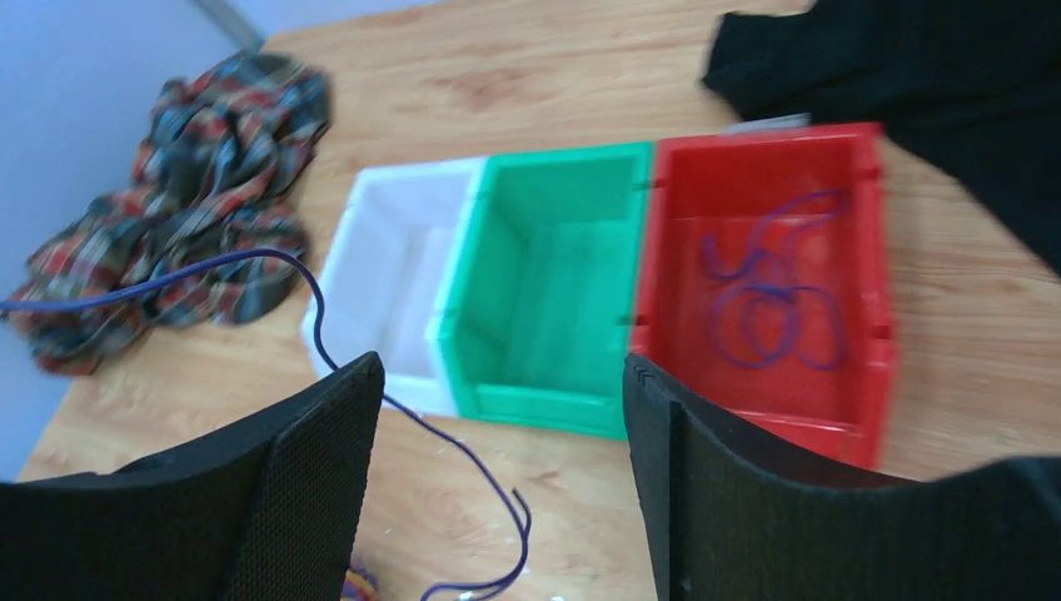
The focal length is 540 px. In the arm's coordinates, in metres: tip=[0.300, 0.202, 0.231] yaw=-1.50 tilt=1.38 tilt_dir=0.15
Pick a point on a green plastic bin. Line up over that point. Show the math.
Green plastic bin: pixel (539, 303)
Spot straight below the gripper: (651, 490)
Error right in the image ≈ -0.069 m
Error up in the image ≈ 0.139 m
Image right, in the arm's axes = (cos(yaw), sin(yaw)) = (cos(-1.50), sin(-1.50)) = (0.071, -0.997)
Image up, in the arm's axes = (-sin(yaw), cos(yaw)) = (0.997, 0.071)
Move = error right · image right + error up · image up = -0.069 · (0.071, -0.997) + 0.139 · (0.997, 0.071) = (0.134, 0.079) m
New position = tip + move = (0.300, 0.202) + (0.134, 0.079) = (0.434, 0.281) m
Length of the move = √(0.134² + 0.079²) = 0.156 m
Lined up to begin with (within 0.02 m)? 0.156 ≥ 0.02, so no
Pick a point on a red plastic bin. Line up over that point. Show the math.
Red plastic bin: pixel (727, 175)
Spot straight below the gripper: (651, 490)
Error right in the image ≈ 0.078 m
Error up in the image ≈ 0.178 m
Image right, in the arm's axes = (cos(yaw), sin(yaw)) = (cos(-1.50), sin(-1.50)) = (0.071, -0.997)
Image up, in the arm's axes = (-sin(yaw), cos(yaw)) = (0.997, 0.071)
Move = error right · image right + error up · image up = 0.078 · (0.071, -0.997) + 0.178 · (0.997, 0.071) = (0.183, -0.065) m
New position = tip + move = (0.300, 0.202) + (0.183, -0.065) = (0.483, 0.137) m
Length of the move = √(0.183² + (-0.065)²) = 0.194 m
Lined up to begin with (within 0.02 m)? 0.194 ≥ 0.02, so no
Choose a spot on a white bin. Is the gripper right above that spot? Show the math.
White bin: pixel (403, 224)
Spot straight below the gripper: (651, 490)
Error right in the image ≈ -0.190 m
Error up in the image ≈ 0.232 m
Image right, in the arm's axes = (cos(yaw), sin(yaw)) = (cos(-1.50), sin(-1.50)) = (0.071, -0.997)
Image up, in the arm's axes = (-sin(yaw), cos(yaw)) = (0.997, 0.071)
Move = error right · image right + error up · image up = -0.190 · (0.071, -0.997) + 0.232 · (0.997, 0.071) = (0.218, 0.206) m
New position = tip + move = (0.300, 0.202) + (0.218, 0.206) = (0.518, 0.408) m
Length of the move = √(0.218² + 0.206²) = 0.300 m
Lined up (within 0.02 m)? 0.300 ≥ 0.02, so no
